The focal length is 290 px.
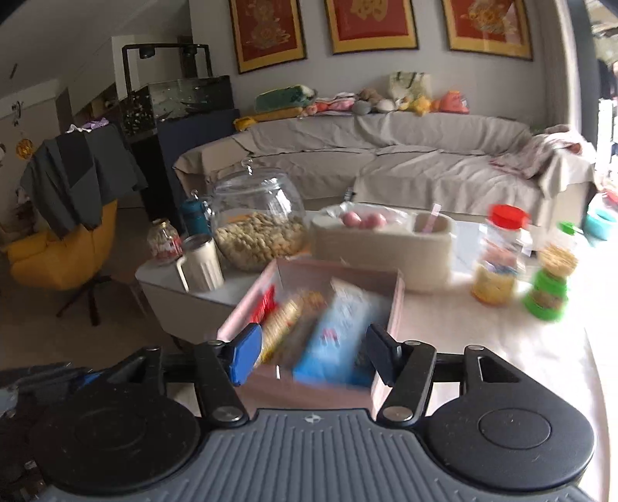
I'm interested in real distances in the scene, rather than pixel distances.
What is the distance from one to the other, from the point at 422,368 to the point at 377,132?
2.058 metres

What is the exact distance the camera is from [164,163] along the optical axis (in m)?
1.771

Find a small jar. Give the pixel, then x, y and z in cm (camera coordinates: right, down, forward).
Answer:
(164, 243), at (-50.9, -6.0, 89.1)

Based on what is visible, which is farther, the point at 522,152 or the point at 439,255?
the point at 522,152

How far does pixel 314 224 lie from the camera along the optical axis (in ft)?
1.541

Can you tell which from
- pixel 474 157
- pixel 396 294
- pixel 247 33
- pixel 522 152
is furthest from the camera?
pixel 247 33

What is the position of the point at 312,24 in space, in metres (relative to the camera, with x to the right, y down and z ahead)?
(-0.004, -1.933, 1.767)

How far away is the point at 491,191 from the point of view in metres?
1.221

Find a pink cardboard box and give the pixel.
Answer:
(398,305)

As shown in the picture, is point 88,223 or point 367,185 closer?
point 88,223

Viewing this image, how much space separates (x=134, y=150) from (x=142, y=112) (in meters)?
0.303

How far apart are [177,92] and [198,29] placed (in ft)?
3.483

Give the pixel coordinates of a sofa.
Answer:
(386, 162)

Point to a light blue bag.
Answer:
(332, 340)

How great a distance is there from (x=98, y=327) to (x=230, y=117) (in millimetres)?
2042

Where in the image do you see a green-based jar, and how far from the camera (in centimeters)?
(548, 285), 33.0 centimeters

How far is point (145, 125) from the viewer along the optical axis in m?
1.680

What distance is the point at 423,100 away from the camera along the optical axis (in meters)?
1.698

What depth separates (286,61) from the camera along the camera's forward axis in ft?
6.647

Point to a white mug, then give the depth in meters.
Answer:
(201, 266), 0.708 meters

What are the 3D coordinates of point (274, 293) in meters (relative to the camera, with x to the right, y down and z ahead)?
(-0.058, 0.049, 0.430)

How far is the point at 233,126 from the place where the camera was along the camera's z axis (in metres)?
2.359

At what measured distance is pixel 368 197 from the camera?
151.0 cm
